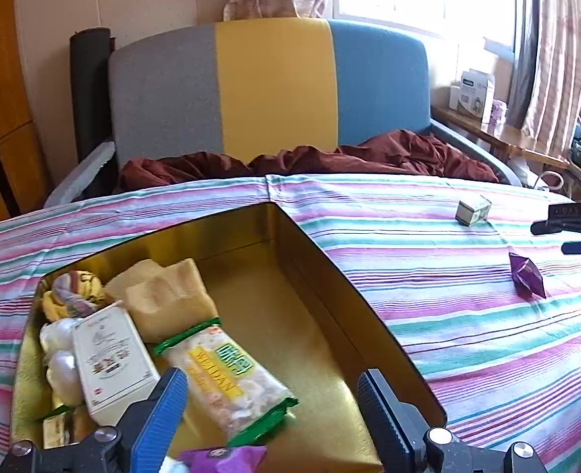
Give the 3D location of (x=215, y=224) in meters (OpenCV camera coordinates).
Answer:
(-0.080, -0.014, 0.322)

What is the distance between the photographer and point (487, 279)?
0.320 metres

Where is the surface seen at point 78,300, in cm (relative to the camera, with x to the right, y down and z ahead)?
(-19.7, 5.2, 23.3)

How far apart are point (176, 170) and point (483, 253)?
562 millimetres

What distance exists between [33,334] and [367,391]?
11.08 inches

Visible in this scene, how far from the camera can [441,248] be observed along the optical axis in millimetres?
367

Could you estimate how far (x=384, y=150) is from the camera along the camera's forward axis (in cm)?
68.0

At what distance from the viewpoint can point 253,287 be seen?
0.987ft

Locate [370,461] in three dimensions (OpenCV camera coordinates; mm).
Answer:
(58, 147, 161)

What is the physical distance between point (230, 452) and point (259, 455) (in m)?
0.024

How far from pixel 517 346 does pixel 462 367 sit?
3.34 inches

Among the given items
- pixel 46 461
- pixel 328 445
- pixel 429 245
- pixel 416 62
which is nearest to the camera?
pixel 46 461

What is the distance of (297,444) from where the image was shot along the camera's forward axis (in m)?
0.174

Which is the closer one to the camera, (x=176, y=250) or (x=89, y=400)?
(x=89, y=400)

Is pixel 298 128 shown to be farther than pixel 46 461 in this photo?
Yes

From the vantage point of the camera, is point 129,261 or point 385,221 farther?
point 385,221

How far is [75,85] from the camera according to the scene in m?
0.847

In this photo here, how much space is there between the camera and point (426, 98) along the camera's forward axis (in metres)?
0.991

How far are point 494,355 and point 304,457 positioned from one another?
0.651ft

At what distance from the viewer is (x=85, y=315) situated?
0.233m

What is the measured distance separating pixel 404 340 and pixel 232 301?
16.3 cm

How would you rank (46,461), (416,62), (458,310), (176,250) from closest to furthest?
1. (46,461)
2. (458,310)
3. (176,250)
4. (416,62)

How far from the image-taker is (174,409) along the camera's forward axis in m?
0.089
